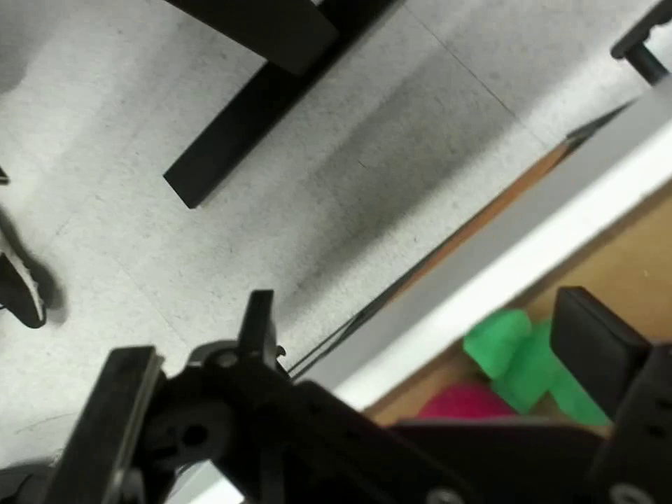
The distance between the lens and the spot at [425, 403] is 271 mm.
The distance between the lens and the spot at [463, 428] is 98 mm.
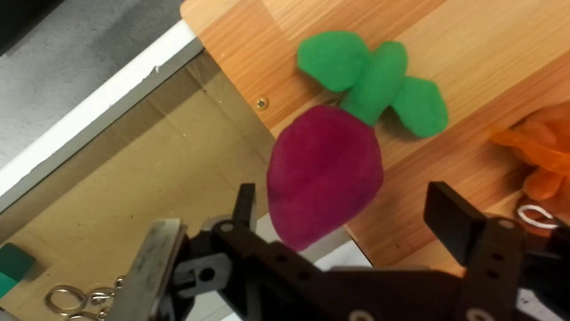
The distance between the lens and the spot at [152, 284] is 88 mm.
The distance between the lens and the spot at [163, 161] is 279 mm.
